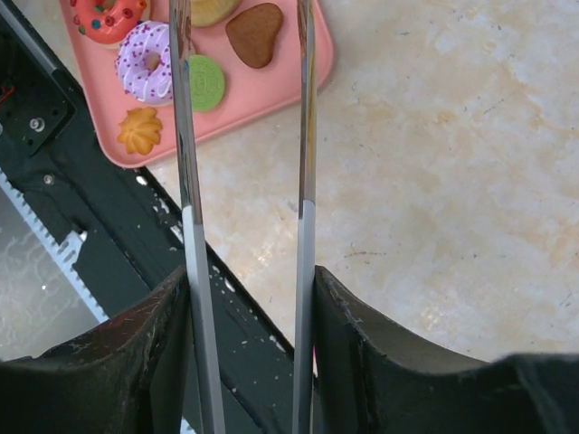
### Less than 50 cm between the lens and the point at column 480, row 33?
Yep.

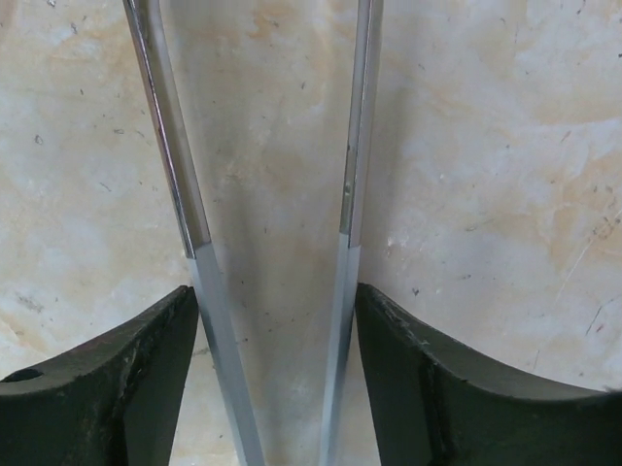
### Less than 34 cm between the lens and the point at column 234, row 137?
Yep.

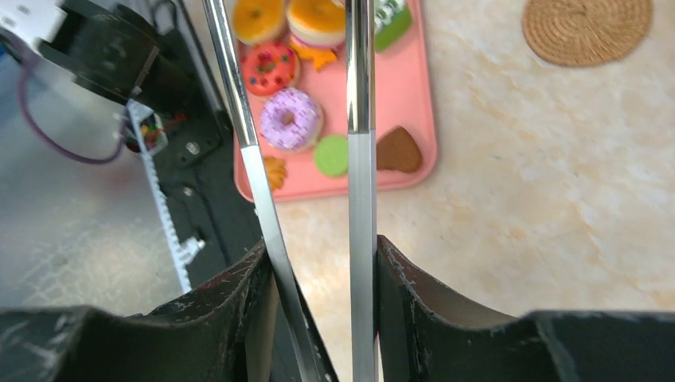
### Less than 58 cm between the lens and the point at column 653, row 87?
Yep.

